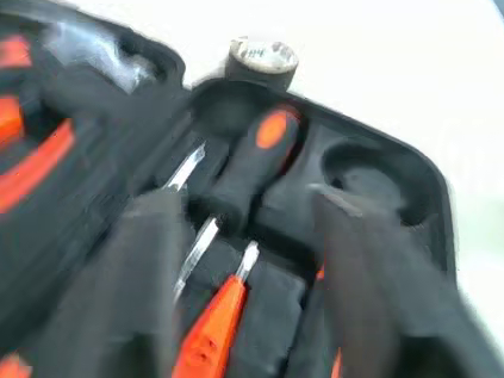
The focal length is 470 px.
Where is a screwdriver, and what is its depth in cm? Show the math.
Position in the image: (205, 348)
Endpoints: (188, 333), (230, 345)
Size in pixels = √((230 - 188)² + (345 - 333)²) = 44 px
Physical size ≈ 1.3 cm
Distance from the camera = focal length · physical size / size in pixels = 470 · 1.3 / 44 = 13.9 cm
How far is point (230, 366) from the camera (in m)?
0.142
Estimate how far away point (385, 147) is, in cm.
22.7
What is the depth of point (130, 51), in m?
0.234
